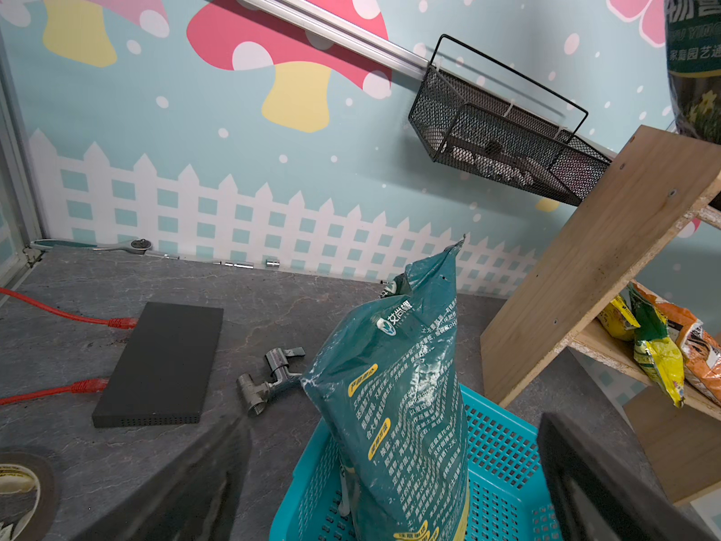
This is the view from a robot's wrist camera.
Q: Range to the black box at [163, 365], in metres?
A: 0.410 metres
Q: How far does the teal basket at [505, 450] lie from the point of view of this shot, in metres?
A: 0.426 metres
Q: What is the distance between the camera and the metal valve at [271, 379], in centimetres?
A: 46.7 centimetres
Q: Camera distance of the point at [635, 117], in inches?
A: 25.2 inches
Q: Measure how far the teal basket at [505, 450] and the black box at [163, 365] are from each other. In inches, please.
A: 18.7 inches
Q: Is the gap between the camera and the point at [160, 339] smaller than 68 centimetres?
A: yes
